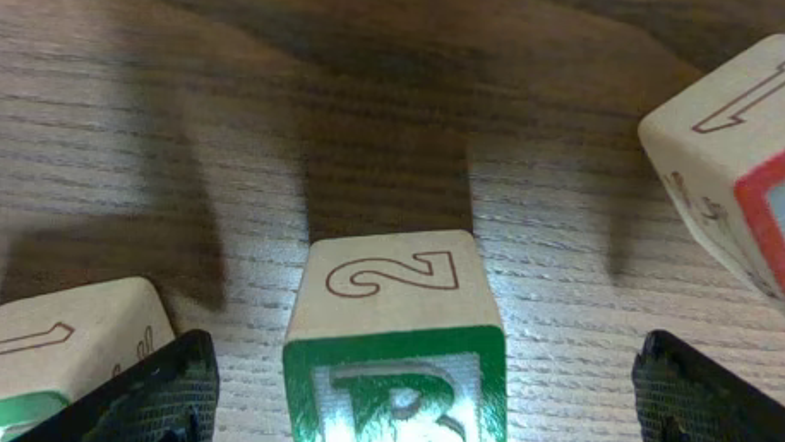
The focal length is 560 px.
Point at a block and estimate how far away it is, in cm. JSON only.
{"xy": [396, 338], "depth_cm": 7.4}
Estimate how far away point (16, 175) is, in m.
0.094
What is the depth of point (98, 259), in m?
0.100
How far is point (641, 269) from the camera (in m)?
0.108
